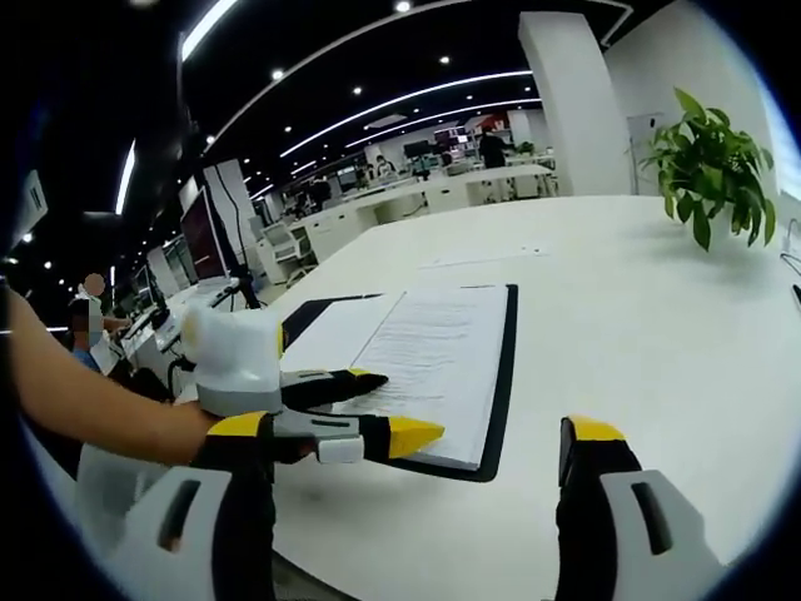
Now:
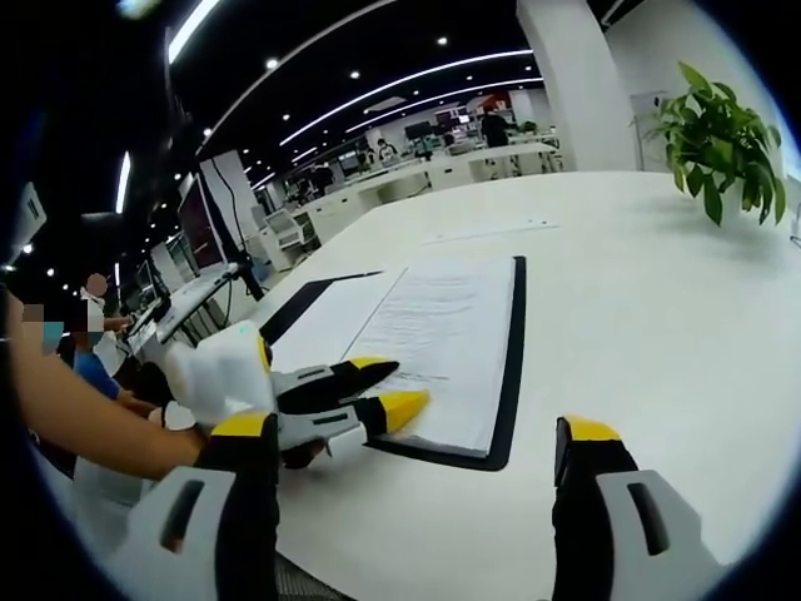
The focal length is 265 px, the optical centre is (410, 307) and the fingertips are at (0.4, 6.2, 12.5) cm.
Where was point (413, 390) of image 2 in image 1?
[411, 409]
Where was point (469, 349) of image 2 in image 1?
[463, 373]
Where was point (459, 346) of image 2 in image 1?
[454, 371]
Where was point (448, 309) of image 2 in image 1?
[444, 334]
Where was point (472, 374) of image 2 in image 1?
[465, 395]
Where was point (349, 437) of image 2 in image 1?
[347, 444]
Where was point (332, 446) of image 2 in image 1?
[324, 449]
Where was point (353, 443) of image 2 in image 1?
[350, 450]
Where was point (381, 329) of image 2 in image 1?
[379, 351]
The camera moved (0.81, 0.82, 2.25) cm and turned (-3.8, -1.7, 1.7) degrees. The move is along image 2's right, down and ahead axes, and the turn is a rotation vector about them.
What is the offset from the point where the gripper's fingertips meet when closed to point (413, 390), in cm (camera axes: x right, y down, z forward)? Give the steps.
In image 1: (411, 409)
Lens distortion: small
Corrected for the turn = (411, 409) rotated by (3.8, 1.7, -1.7) degrees = (421, 389)
Parallax in x = 421 − 413 = 8 px, too small to triangulate
Depth ≈ 23.1 cm
Right of the camera ≈ 0.3 cm
Down from the camera ≈ 7.5 cm
Offset = (right, down, depth) − fingertips = (0.3, 7.5, 23.1) − (0.4, 6.2, 12.5) = (-0.1, 1.3, 10.6) cm
Would closing now pinch that exact spot? no
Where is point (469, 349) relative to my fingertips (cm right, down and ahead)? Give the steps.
In image 1: (463, 373)
Lens distortion: small
Corrected for the turn = (463, 373) rotated by (3.8, 1.7, -1.7) degrees = (472, 353)
Parallax in y = 353 − 349 = 4 px, too small to triangulate
Depth ≈ 25.1 cm
Right of the camera ≈ 5.8 cm
Down from the camera ≈ 4.2 cm
Offset = (right, down, depth) − fingertips = (5.8, 4.2, 25.1) − (0.4, 6.2, 12.5) = (5.4, -2.0, 12.6) cm
Would closing now pinch that exact spot? no
